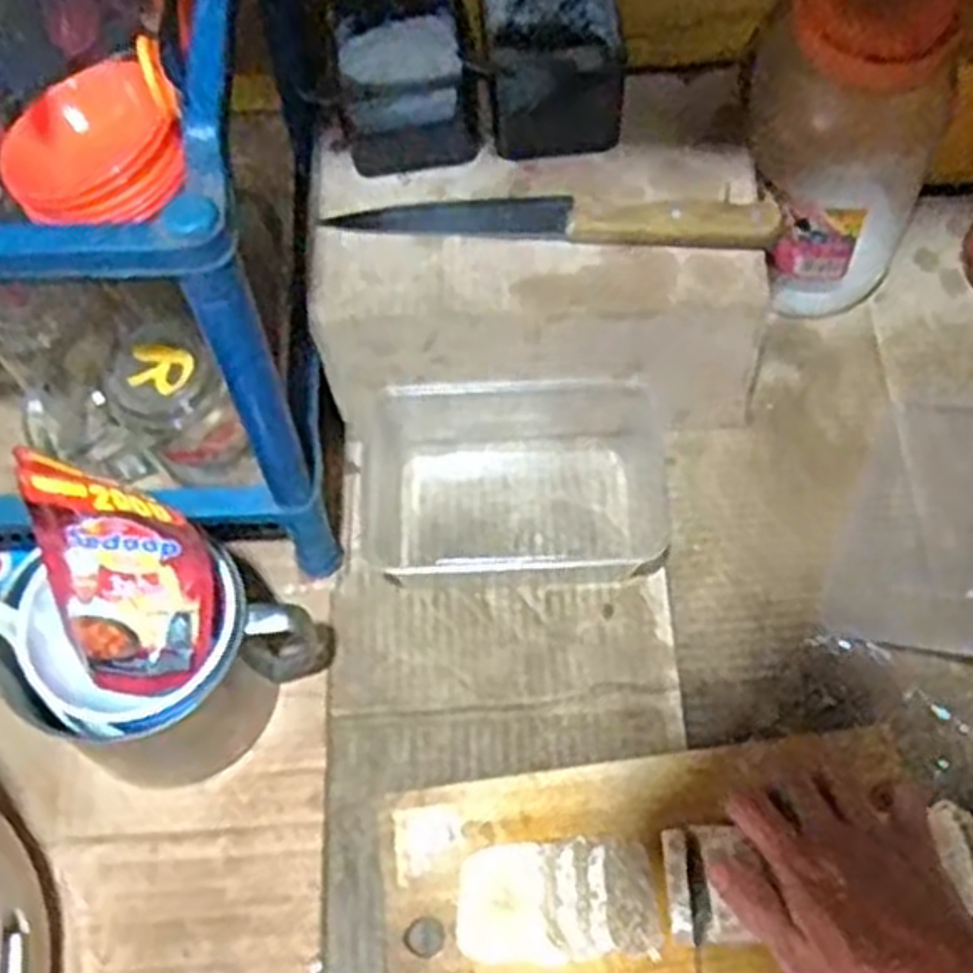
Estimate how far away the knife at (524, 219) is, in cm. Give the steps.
Edge pixels: (326, 219), (786, 225)
Actual size parallel to the image plane ~ 25.8 cm
Size in the image = sqrt((786 - 326)**2 + (225 - 219)**2) = 460 px
Focal length ~ 1130 px
Depth = focal length * actual size / size in the image = 1130 * 25.8 / 460 = 63.4 cm
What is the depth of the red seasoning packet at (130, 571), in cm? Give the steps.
Edge pixels: (54, 459), (134, 695)
Actual size parallel to the image plane ~ 12.2 cm
Size in the image = sqrt((134 - 54)**2 + (695 - 459)**2) = 249 px
Depth = focal length * actual size / size in the image = 1130 * 12.2 / 249 = 55.4 cm
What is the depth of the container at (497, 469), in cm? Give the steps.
Edge pixels: (361, 485), (667, 477)
Actual size parallel to the image plane ~ 18.6 cm
Size in the image = sqrt((667 - 361)**2 + (485 - 477)**2) = 306 px
Depth = focal length * actual size / size in the image = 1130 * 18.6 / 306 = 68.7 cm
